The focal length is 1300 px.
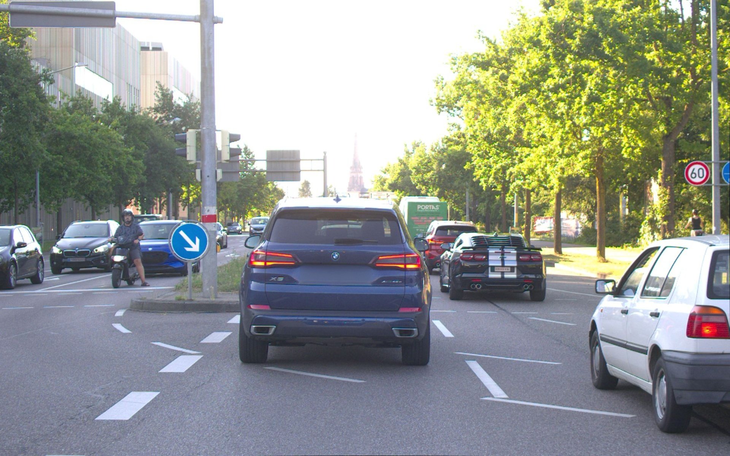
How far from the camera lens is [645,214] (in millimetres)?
74953

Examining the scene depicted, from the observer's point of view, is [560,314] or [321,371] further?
[560,314]

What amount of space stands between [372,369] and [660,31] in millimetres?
23742

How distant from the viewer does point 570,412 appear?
414 inches

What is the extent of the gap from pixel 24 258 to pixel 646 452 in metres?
22.4

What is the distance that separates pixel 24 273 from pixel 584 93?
1631 cm

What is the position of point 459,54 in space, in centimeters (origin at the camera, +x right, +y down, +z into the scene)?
(347, -602, 4668)

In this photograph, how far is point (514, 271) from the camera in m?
24.5

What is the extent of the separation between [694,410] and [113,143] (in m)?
70.4

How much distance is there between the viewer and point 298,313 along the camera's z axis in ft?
40.2

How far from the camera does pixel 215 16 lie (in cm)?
2439

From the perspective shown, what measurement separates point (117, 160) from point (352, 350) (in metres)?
66.1

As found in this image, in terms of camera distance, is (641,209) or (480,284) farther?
(641,209)

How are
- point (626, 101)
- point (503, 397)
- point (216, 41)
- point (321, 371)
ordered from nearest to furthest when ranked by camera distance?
point (503, 397) < point (321, 371) < point (216, 41) < point (626, 101)

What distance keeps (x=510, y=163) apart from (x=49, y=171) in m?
25.4

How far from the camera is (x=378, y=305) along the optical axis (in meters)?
12.3

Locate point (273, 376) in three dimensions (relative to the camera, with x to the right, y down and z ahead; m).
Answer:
(-0.88, 1.49, 12.78)

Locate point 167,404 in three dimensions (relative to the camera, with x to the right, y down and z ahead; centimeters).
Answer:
(-160, 148, 1071)

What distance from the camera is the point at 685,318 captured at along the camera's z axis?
896cm

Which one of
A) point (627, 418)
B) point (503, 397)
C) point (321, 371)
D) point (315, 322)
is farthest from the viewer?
point (321, 371)

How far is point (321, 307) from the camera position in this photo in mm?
12242

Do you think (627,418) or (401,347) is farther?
(401,347)

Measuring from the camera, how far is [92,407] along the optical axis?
34.4 feet
